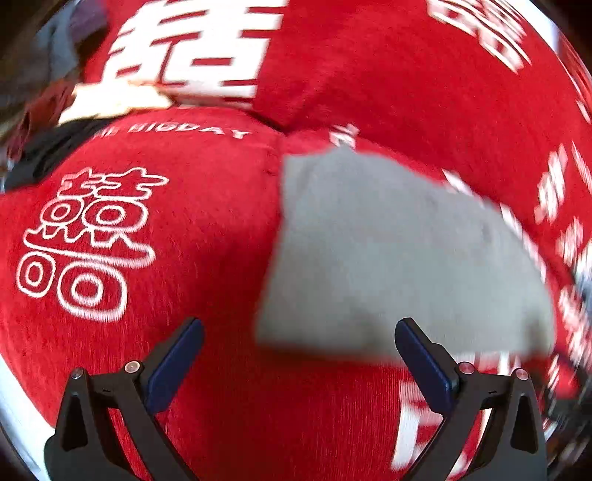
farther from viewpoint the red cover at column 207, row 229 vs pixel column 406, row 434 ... the red cover at column 207, row 229
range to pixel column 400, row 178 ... 27.5 cm
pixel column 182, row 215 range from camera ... 19.5 cm
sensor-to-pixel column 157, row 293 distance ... 15.0 cm
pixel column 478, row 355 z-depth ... 14.3 cm
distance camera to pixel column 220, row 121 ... 31.8 cm
